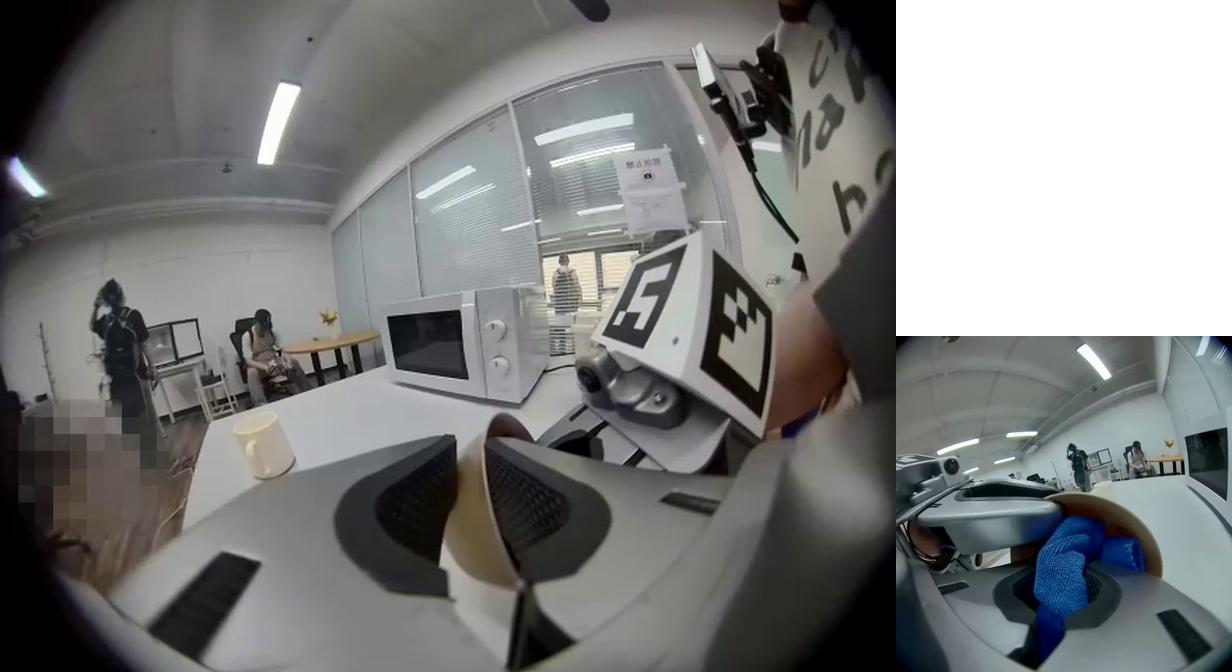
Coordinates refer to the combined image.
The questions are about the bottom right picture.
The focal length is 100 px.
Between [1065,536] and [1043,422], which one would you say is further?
[1043,422]

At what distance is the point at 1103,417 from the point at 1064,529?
13.306 feet

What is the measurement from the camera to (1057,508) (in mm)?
64

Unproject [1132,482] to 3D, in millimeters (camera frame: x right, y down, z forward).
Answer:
(450, -146, 585)

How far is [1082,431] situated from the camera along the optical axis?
3.252 meters

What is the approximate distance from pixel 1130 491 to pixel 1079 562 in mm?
516

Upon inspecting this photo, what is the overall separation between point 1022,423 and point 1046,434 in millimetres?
1105

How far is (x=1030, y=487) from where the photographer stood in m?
0.088

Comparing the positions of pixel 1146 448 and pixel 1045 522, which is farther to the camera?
pixel 1146 448

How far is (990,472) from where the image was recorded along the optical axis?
4674mm

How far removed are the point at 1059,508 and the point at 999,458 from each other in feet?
20.814

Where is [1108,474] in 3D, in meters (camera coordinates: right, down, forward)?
(1.417, -0.940, 2.938)

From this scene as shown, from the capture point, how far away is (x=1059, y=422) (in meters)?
3.197

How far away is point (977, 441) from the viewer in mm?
2055

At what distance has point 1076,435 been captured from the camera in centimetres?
346.4

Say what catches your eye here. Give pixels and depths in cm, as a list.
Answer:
- blue cloth [1067, 566]: 6.2 cm

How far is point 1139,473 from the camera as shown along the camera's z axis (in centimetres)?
200.9

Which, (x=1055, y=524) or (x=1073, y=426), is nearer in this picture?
(x=1055, y=524)
